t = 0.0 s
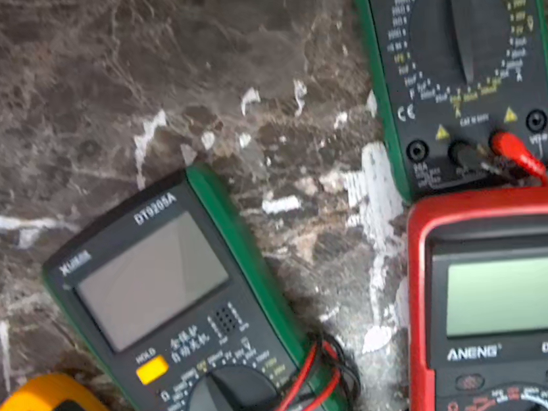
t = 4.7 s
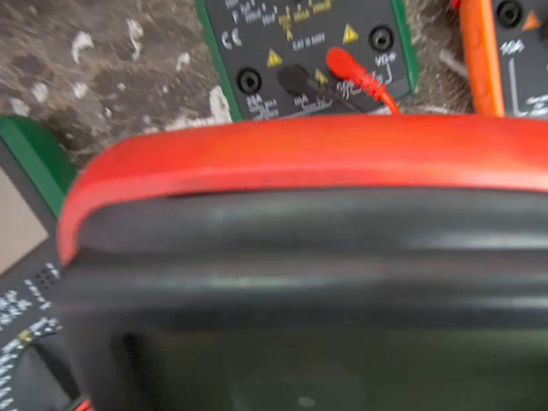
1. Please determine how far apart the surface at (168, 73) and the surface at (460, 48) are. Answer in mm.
Looks like 133 millimetres.
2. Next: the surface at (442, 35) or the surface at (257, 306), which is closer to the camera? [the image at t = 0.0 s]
The surface at (442, 35), it seems.
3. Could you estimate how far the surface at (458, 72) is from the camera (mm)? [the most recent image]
The surface at (458, 72) sits about 188 millimetres away.
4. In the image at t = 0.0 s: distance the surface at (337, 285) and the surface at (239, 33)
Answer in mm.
Just about 127 millimetres.
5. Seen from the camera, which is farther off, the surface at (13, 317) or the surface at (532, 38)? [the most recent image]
The surface at (13, 317).
